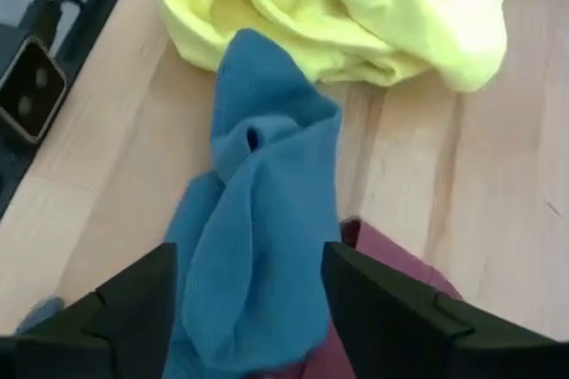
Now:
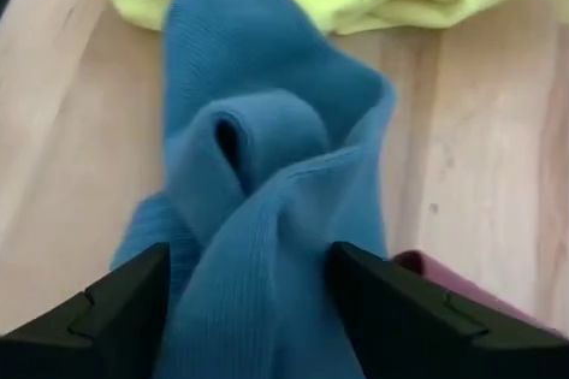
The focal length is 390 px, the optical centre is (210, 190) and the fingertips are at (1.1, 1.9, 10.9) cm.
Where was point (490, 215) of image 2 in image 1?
[405, 203]
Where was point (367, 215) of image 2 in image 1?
[326, 190]
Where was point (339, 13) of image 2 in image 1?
[322, 71]
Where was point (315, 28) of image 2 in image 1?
[308, 80]
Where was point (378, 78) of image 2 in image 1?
[335, 106]
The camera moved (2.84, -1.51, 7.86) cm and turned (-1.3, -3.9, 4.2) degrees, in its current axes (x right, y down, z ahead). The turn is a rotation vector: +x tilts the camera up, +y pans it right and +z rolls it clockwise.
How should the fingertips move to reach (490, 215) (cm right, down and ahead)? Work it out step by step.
Same point in image 1: (405, 203)
Lens distortion: small
Corrected for the turn = (405, 203) rotated by (1.3, 3.9, -4.2) degrees = (439, 179)
Parallax in x = 439 - 490 = -51 px
Pixels from centre = 439 - 210 = 229 px
Depth = (focal length · move right - pixels from centre · move ahead) / parallax = (390 · 2.84 - 229 · 7.86) / (-51) = (1107.6 - 1799.94) / (-51) = -692.34 / (-51) = 13.6 cm
Right of the camera = (x - centre x) · depth / focal length = (490 - 210) · 13.6 / 390 = 9.8 cm
Down from the camera = (y - centre y) · depth / focal length = (215 - 190) · 13.6 / 390 = 0.9 cm
From the fingertips = (right, down, depth) - fingertips = (9.8, 0.9, 13.6) - (1.1, 1.9, 10.9) = (8.7, -1.0, 2.7) cm
Between the fingers? no
